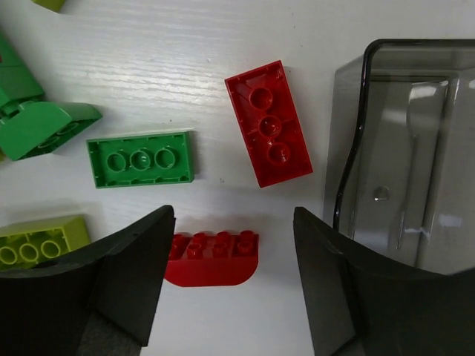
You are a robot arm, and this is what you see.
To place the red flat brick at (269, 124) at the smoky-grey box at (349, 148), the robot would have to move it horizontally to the right in the image.
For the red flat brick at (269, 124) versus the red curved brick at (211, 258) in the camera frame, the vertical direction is up.
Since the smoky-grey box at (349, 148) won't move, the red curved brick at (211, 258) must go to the right in the image to meet it.
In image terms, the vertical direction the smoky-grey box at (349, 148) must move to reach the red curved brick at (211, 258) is down.
